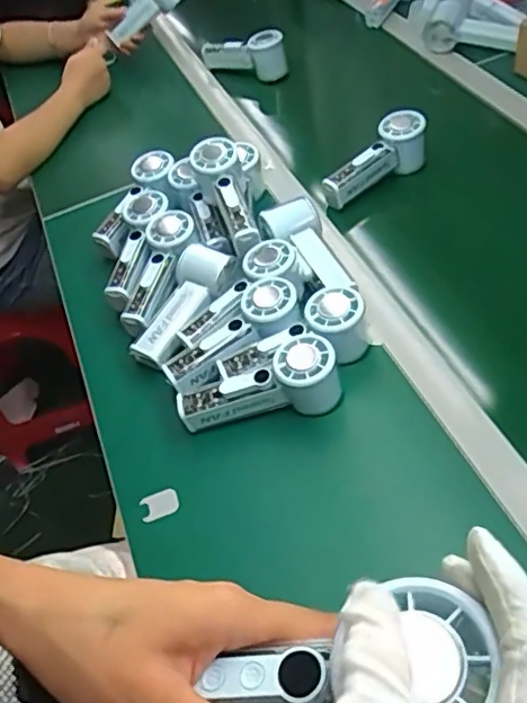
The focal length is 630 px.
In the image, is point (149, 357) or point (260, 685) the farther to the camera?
point (149, 357)

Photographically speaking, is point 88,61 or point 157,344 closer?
point 157,344

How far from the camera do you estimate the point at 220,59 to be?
3.596 ft

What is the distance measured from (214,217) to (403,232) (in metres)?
0.29

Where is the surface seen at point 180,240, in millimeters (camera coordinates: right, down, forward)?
(-93, -125, 717)

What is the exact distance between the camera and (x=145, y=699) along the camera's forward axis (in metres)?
0.21

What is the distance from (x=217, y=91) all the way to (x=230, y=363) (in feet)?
3.01

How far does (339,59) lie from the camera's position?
129.2 centimetres

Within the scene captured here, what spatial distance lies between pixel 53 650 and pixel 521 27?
3.295 feet

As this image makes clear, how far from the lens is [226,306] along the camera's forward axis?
0.66 meters

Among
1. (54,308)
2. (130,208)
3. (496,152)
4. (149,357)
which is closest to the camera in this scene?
(149,357)

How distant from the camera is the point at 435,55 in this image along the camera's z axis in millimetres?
1017

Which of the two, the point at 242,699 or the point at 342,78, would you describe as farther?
the point at 342,78

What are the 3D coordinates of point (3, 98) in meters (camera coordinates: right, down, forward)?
(-0.490, -0.476, 1.217)

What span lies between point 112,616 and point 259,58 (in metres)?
1.01

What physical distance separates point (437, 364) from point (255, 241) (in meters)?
0.28

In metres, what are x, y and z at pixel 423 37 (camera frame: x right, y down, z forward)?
(0.262, -0.511, 1.041)

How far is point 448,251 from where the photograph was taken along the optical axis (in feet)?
2.98

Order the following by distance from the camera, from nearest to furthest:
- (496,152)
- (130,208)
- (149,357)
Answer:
(149,357) < (130,208) < (496,152)

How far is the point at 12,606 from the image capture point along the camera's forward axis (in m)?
0.23

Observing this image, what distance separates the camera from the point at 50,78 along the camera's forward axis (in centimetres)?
114.8

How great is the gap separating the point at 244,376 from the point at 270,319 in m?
0.07

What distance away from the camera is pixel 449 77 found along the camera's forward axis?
1003 mm
